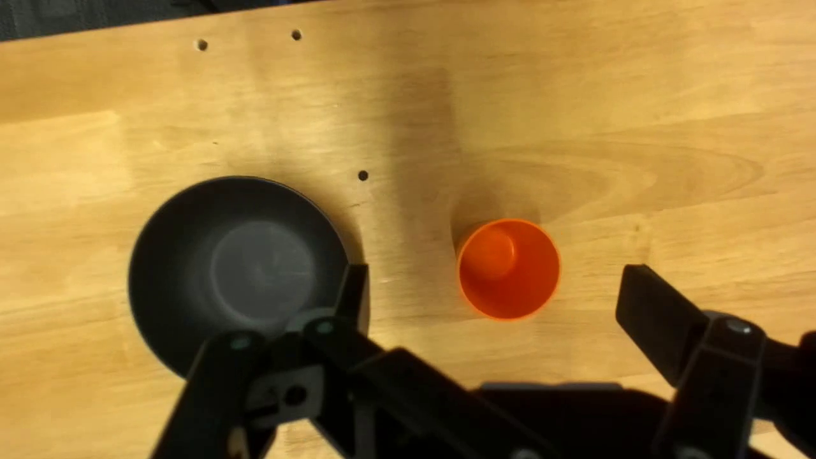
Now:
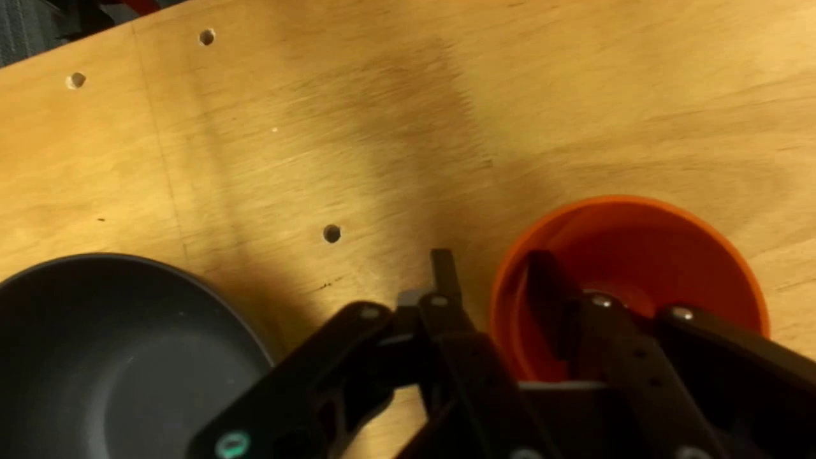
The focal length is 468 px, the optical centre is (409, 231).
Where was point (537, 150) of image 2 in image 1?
[487, 147]
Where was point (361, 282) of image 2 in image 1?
[376, 206]
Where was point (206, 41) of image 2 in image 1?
[296, 37]
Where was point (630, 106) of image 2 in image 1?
[540, 131]
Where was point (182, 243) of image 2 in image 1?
[269, 166]
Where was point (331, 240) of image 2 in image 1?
[362, 179]
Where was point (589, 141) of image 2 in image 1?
[515, 147]
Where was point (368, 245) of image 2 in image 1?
[383, 185]
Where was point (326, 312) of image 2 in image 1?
[353, 220]
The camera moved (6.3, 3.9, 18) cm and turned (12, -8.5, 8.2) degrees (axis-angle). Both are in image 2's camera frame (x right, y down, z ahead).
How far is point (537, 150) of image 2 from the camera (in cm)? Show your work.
In image 1: (487, 147)
Lens distortion: small
Corrected for the turn = (487, 147) rotated by (-12, 8.5, -8.2) degrees = (552, 229)
Shift in y = 229 - 150 = 79 px
Pixels from centre = 229 - 231 = -2 px
Depth = (focal length * move down - pixels from centre * move ahead) / shift = (468 * 3.9 - (-2) * 18) / 79 = (1825.2 - (-36)) / 79 = 1861.2 / 79 = 23.6 cm
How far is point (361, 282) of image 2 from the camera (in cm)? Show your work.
In image 1: (376, 206)
Lens distortion: small
Corrected for the turn = (376, 206) rotated by (-12, 8.5, -8.2) degrees = (449, 305)
Shift in x = 449 - 361 = 88 px
Pixels from centre = 449 - 409 = 40 px
Depth = (focal length * move right - pixels from centre * move ahead) / shift = (468 * 6.3 - 40 * 18) / 88 = (2948.4 - 720) / 88 = 2228.4 / 88 = 25.3 cm
